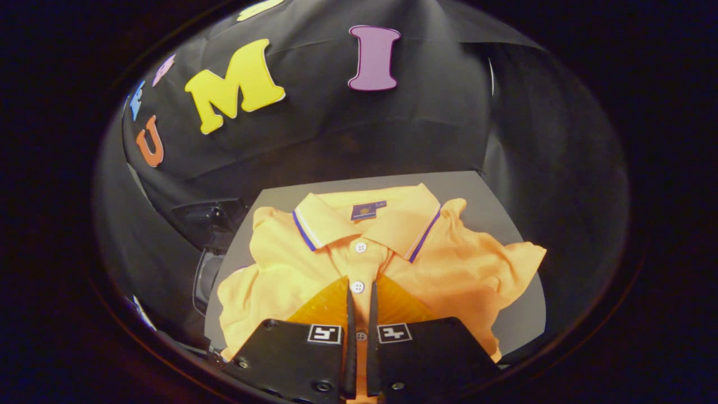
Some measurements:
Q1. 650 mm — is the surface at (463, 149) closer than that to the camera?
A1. yes

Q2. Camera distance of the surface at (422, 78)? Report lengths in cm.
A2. about 36.9 cm

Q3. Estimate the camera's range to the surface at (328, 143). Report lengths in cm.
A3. about 55.7 cm

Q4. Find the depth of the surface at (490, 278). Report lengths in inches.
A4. about 4.1 in

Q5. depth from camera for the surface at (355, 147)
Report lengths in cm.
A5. about 57.7 cm

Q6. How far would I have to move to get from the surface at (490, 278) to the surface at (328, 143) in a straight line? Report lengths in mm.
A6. about 583 mm

